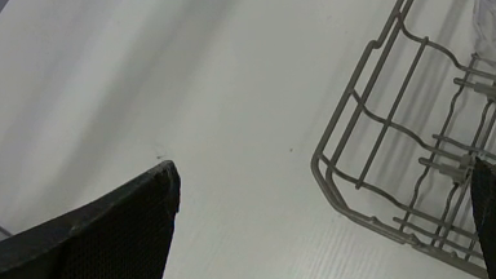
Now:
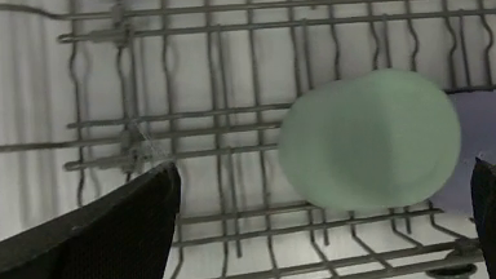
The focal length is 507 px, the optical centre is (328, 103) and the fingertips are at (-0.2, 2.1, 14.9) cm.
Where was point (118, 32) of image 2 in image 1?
[494, 89]
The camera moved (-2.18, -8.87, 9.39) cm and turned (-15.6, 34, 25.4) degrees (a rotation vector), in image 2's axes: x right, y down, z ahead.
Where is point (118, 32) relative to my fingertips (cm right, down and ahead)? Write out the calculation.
Match in image 1: (494, 89)
Lens distortion: small
Without the rotation = (494, 89) rotated by (15.6, -34, -25.4) degrees = (136, -58)
Disparity in y = -58 − 32 = -90 px
Pixels from centre = -58 − 103 = -161 px
Depth = (focal length × move down − pixels from centre × move ahead) / disparity = (507 × (-8.87) − (-161) × 9.39) / (-90) = (-4497.09 − (-1511.79)) / (-90) = -2985.3 / (-90) = 33.2 cm
Right of the camera ≈ -13.9 cm
Down from the camera ≈ -4.6 cm
From the fingertips = (right, down, depth) − fingertips = (-13.9, -4.6, 33.2) − (-0.2, 2.1, 14.9) = (-13.7, -6.7, 18.3) cm
Would the fingertips close on that exact spot? no
